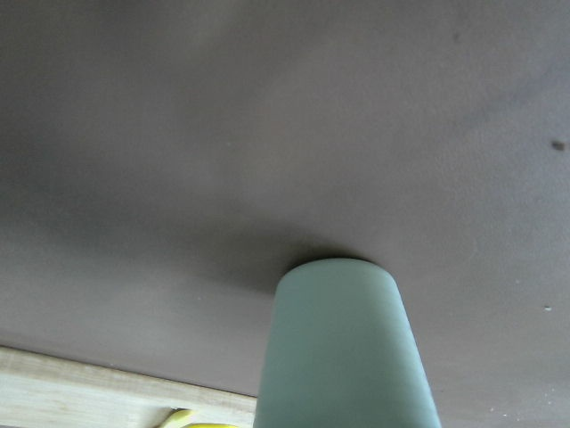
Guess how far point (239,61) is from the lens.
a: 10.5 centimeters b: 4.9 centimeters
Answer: a
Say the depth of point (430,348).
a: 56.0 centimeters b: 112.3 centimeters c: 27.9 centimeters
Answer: c
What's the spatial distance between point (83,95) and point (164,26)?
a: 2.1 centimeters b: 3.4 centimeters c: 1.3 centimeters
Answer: b
